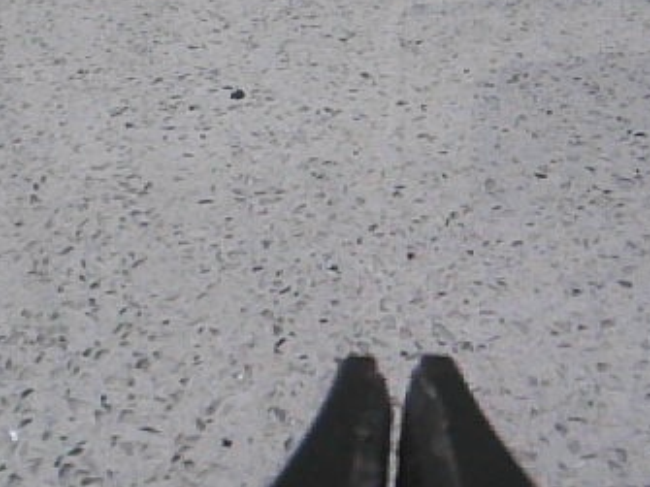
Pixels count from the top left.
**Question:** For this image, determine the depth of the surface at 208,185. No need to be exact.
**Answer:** roughly 226 millimeters

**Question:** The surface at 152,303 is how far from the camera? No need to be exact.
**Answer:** roughly 197 millimeters

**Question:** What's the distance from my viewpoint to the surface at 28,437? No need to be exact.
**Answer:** roughly 173 millimeters

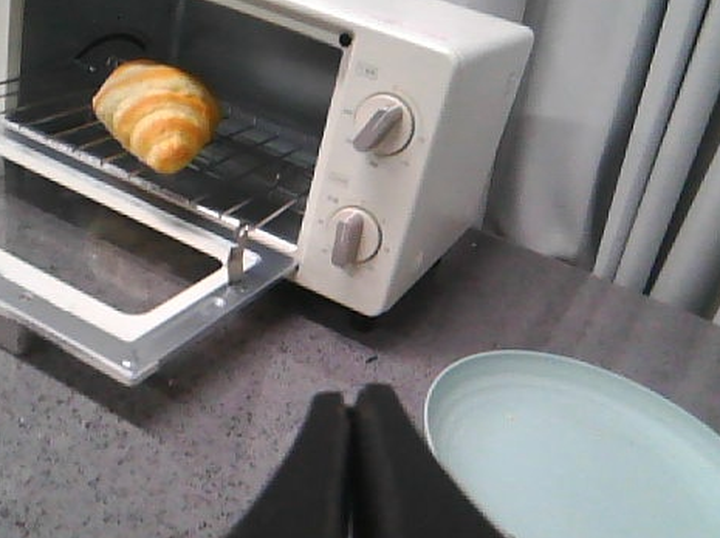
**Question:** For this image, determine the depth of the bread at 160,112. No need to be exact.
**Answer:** roughly 499 millimeters

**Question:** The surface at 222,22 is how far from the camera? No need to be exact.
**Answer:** roughly 687 millimeters

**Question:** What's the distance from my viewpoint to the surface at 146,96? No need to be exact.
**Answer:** roughly 507 millimeters

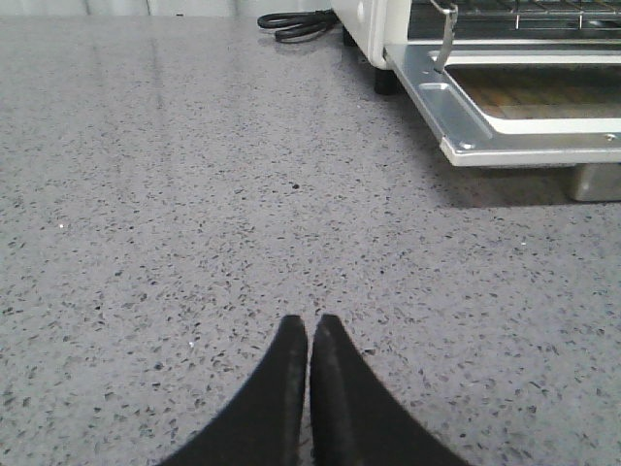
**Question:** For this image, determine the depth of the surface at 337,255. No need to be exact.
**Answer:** roughly 213 millimeters

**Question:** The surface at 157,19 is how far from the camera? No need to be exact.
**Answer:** roughly 563 millimeters

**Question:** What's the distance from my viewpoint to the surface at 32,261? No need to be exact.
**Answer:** roughly 207 millimeters

